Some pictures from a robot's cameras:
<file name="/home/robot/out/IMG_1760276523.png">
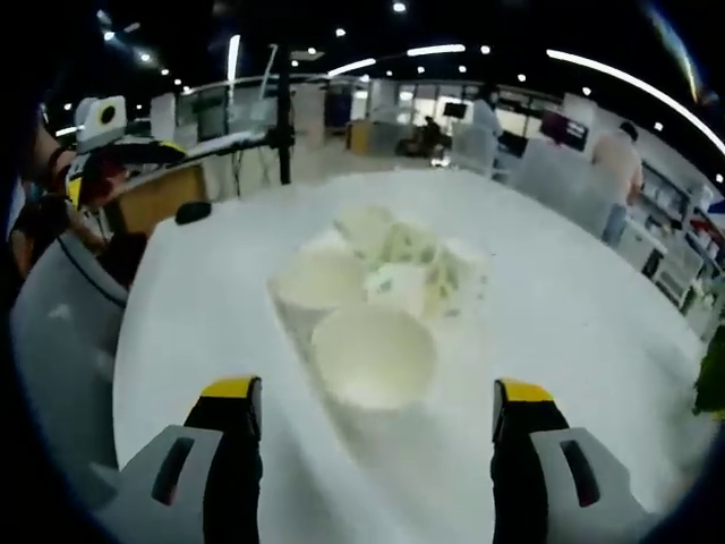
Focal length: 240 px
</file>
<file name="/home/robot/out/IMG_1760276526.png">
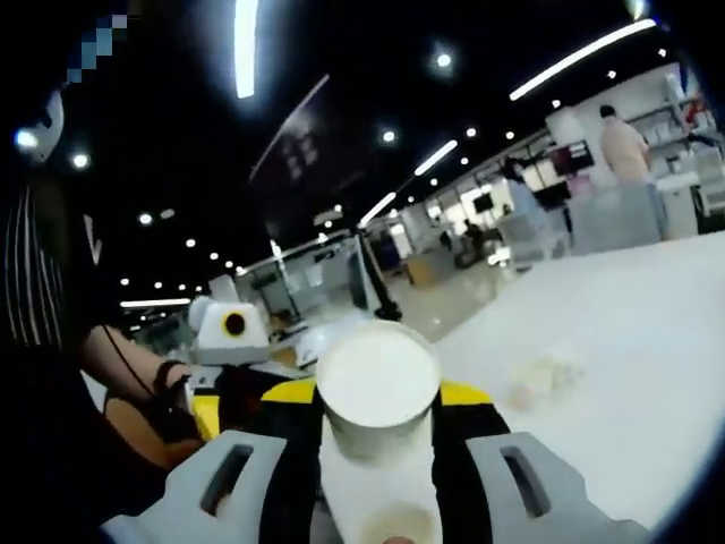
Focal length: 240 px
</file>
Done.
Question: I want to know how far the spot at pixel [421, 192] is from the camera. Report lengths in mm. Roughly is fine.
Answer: Estimated at 5891 millimetres.

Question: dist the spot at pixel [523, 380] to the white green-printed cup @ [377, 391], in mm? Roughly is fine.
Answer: Roughly 311 millimetres.

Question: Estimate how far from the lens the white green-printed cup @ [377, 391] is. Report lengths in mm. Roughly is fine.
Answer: Estimated at 86 millimetres.

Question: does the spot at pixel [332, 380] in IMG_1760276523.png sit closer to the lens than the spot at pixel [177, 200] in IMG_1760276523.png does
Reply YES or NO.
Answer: YES

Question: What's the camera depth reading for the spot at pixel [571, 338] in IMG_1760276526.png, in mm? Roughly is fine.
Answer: I'd estimate 389 millimetres.

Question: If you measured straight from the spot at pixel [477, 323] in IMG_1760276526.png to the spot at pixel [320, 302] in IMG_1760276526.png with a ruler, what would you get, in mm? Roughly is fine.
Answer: Estimated: 6348 millimetres.

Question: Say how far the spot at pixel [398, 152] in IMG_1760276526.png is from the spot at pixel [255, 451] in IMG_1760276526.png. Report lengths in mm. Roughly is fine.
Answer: They're about 4709 millimetres apart.

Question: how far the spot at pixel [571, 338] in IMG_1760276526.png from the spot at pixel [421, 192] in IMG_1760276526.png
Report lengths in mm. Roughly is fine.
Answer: Just about 6020 millimetres.

